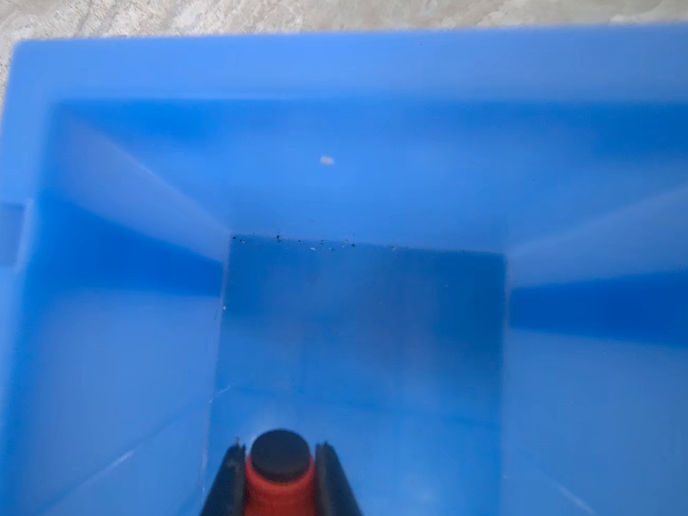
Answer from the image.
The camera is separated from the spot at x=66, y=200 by 3 in.
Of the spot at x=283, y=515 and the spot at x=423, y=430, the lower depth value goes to the spot at x=283, y=515.
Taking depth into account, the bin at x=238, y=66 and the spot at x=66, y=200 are 2 in apart.
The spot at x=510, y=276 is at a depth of 7 in.
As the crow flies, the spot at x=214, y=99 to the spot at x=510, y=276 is 6 in.
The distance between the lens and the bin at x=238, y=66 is 3 in.
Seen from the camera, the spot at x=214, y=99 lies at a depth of 3 in.
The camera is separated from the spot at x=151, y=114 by 3 in.
